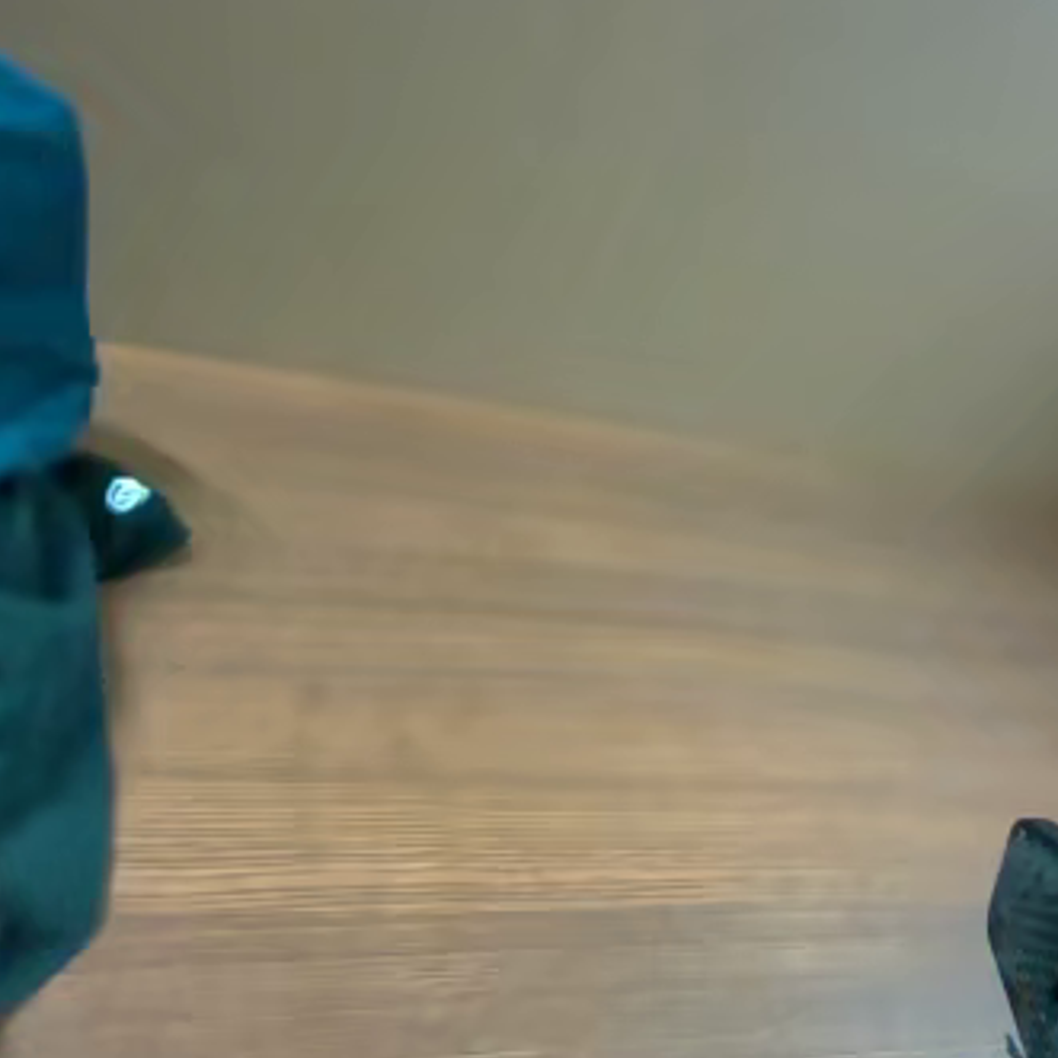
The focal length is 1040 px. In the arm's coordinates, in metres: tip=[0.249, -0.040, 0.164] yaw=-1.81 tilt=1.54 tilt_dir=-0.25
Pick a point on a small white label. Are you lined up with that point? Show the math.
Small white label: pixel (126, 497)
Spot straight below the gripper: below the picture
Gap right in the picture ≈ -0.112 m
Gap up in the picture ≈ 0.303 m
Picture right, in the arm's axes = (cos(yaw), sin(yaw)) = (cos(-1.81), sin(-1.81)) = (-0.237, -0.972)
Picture up, in the arm's axes = (-sin(yaw), cos(yaw)) = (0.972, -0.237)
Move = gap right × picture right + gap up × picture up = -0.112 × (-0.237, -0.972) + 0.303 × (0.972, -0.237) = (0.321, 0.037) m
Target = tip + move = (0.249, -0.040) + (0.321, 0.037) = (0.570, -0.003) m
Distance to move = √(0.321² + 0.037²) = 0.323 m
Lined up (within 0.02 m)? 0.323 ≥ 0.02, so no
